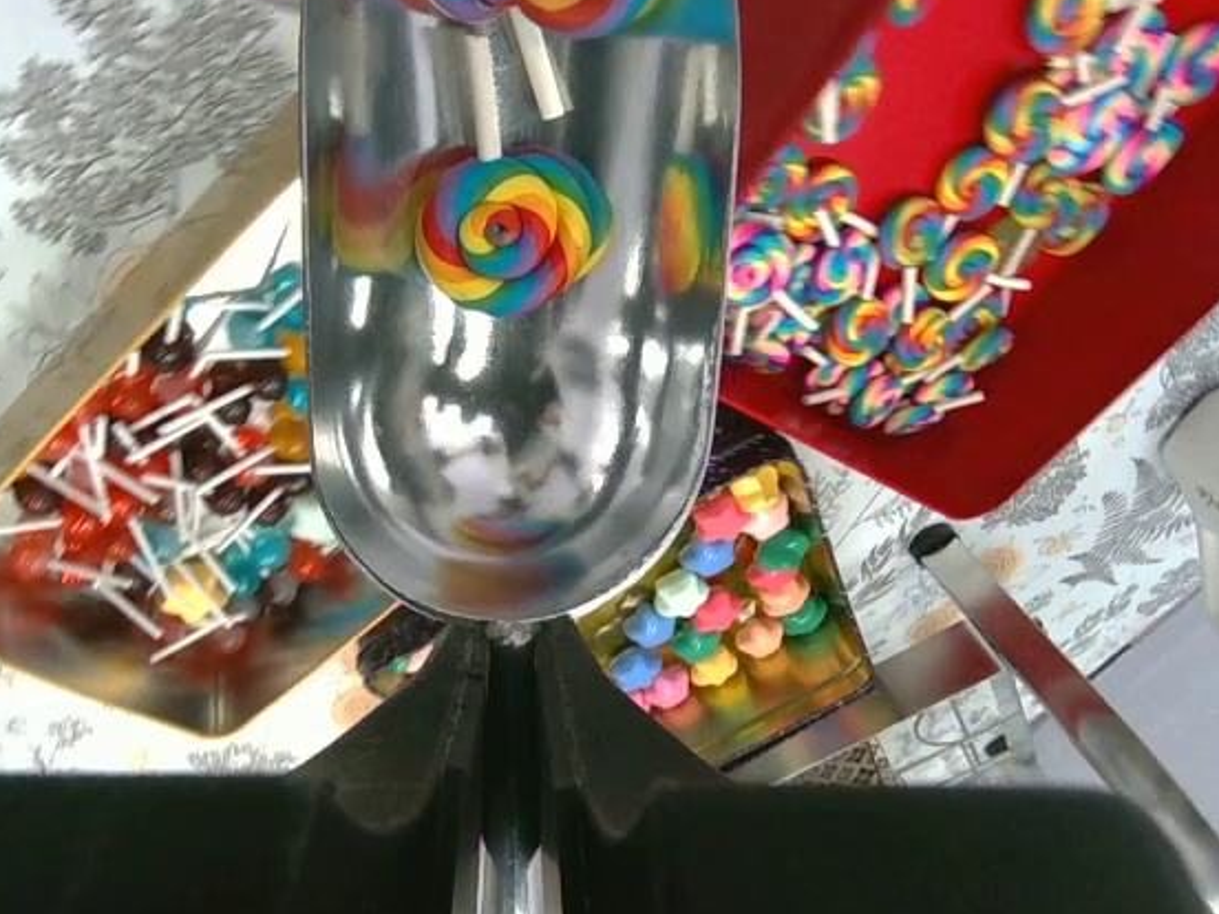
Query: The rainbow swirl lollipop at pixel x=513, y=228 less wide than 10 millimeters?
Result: No.
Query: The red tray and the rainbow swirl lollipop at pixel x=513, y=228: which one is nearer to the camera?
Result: rainbow swirl lollipop
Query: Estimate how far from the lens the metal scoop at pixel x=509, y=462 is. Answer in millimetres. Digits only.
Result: 118
